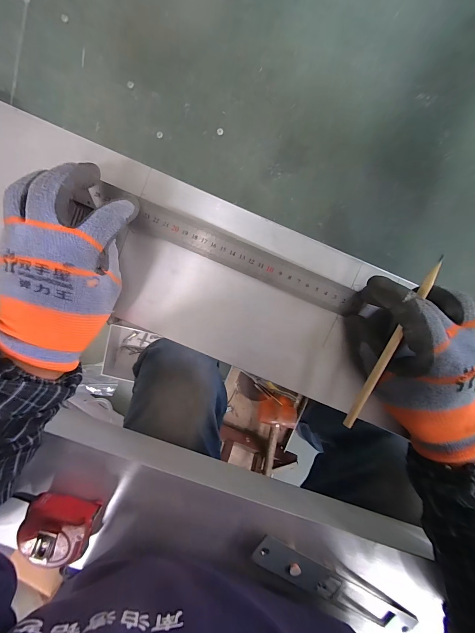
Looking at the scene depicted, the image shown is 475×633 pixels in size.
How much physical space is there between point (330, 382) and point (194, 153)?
807 millimetres

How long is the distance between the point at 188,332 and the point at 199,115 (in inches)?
31.83

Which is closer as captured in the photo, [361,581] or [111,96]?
[361,581]

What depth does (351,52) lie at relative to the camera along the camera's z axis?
2.482 ft

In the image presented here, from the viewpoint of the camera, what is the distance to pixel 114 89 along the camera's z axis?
79.9 cm

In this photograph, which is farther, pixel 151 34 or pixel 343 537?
pixel 151 34

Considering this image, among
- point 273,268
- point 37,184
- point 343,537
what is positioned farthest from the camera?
point 343,537

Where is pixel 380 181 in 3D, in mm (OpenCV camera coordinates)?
(424, -400, 821)

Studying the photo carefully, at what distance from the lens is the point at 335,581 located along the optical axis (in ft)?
1.041

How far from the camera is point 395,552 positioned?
315 mm

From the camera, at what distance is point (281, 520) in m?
0.314

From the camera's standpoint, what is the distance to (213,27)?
0.779 meters

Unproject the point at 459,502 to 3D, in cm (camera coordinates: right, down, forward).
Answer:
(18.8, 15.8, 23.5)

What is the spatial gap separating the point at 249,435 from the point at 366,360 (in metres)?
0.672

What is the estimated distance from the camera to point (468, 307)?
0.753 ft

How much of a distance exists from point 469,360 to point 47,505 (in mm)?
414

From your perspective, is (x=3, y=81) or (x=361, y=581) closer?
(x=361, y=581)

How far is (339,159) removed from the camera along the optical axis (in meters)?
0.812

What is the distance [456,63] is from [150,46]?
852mm

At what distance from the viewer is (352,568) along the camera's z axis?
316mm

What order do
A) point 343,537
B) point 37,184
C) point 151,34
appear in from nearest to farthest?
point 37,184
point 343,537
point 151,34

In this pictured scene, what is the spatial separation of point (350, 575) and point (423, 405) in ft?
0.791

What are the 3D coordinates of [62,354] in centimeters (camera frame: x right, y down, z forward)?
(-14.3, 3.1, 22.6)
